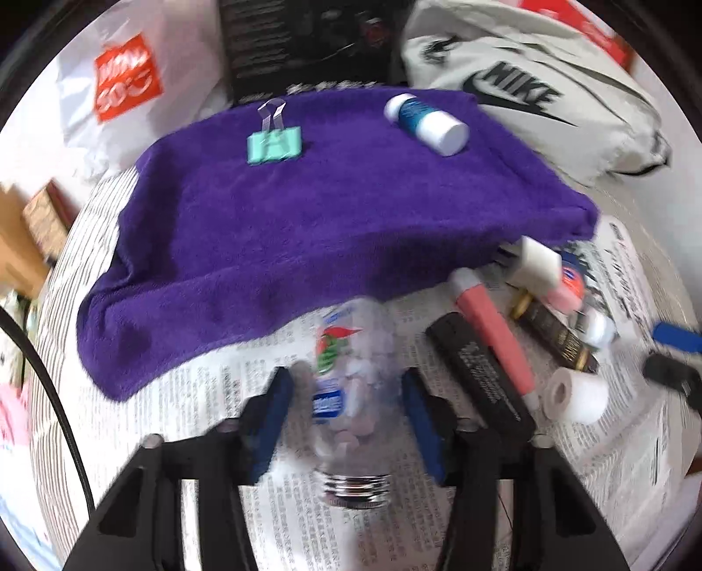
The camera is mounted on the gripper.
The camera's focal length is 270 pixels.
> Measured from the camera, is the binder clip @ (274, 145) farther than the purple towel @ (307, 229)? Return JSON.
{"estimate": true}
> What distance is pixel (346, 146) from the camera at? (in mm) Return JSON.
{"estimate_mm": 203}
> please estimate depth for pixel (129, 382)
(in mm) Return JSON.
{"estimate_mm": 110}
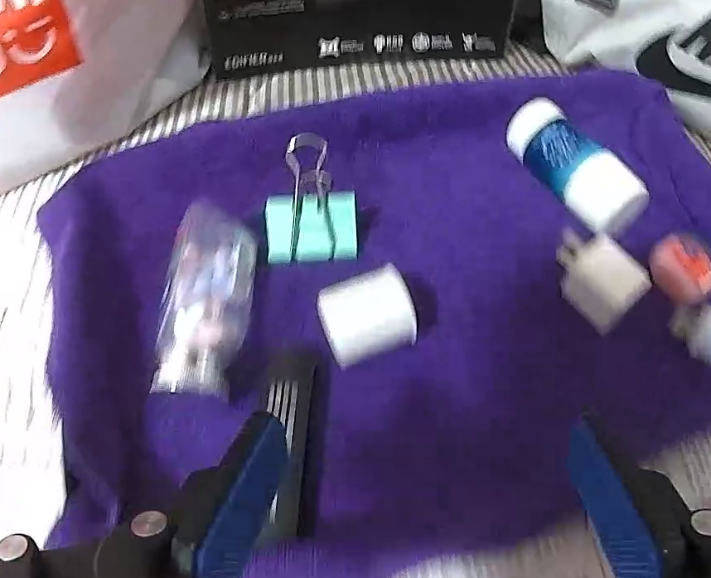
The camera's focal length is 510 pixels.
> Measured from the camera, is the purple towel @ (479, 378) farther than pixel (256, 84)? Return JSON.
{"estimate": false}
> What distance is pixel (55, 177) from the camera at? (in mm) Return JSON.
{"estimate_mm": 289}
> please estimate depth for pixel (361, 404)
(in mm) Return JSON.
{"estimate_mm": 197}
